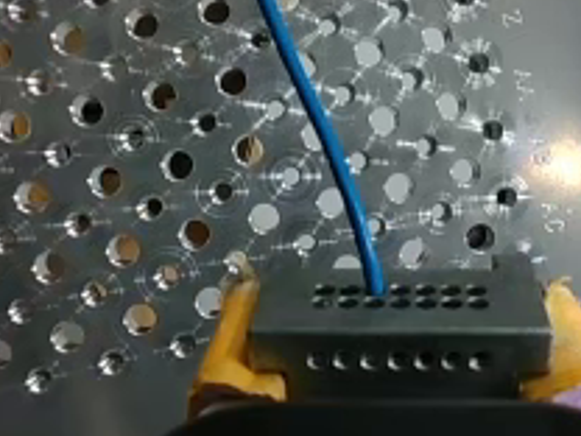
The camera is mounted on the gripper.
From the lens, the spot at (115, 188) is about 0.24 m away.
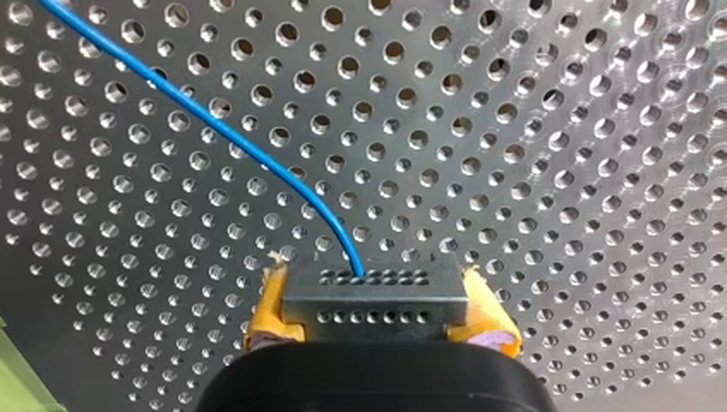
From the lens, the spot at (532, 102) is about 0.23 m away.
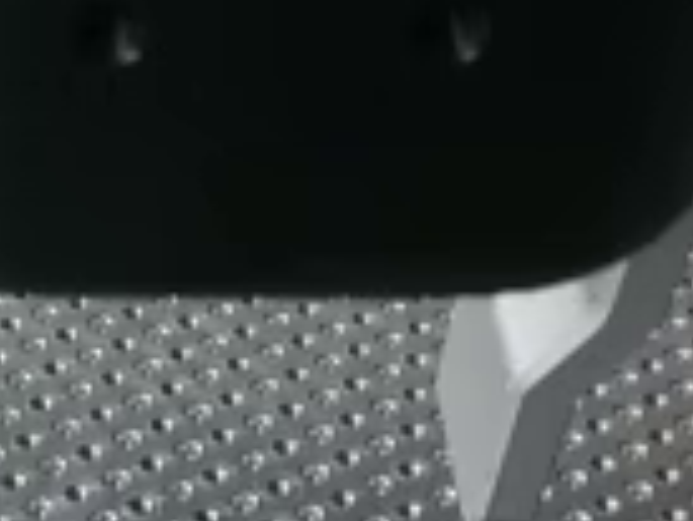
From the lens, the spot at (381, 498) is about 0.48 m away.
